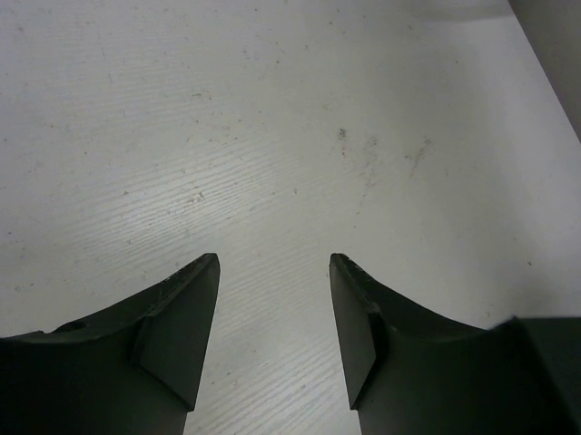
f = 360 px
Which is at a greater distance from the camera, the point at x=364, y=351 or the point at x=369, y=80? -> The point at x=369, y=80.
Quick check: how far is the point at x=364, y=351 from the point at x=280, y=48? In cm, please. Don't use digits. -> Twenty-six centimetres.
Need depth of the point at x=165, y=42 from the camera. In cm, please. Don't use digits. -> Twenty-four centimetres.
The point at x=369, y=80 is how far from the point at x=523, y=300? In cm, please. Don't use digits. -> Twenty-six centimetres.
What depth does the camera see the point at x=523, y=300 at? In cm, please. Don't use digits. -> Thirty-four centimetres.
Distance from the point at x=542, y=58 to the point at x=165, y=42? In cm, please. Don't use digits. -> Fifty-two centimetres.
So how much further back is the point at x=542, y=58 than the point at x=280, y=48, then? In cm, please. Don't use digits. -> Twenty-one centimetres.
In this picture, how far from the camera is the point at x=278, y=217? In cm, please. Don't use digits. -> Twenty-four centimetres.
